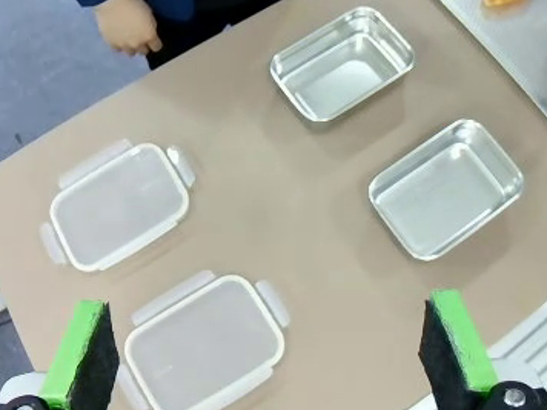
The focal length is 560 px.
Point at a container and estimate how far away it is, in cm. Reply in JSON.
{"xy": [354, 56], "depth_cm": 82.3}
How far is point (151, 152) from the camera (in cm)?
77.5
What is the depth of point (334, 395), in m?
0.637
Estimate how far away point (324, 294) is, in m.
0.689
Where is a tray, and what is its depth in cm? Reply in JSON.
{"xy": [457, 181], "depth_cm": 73.0}
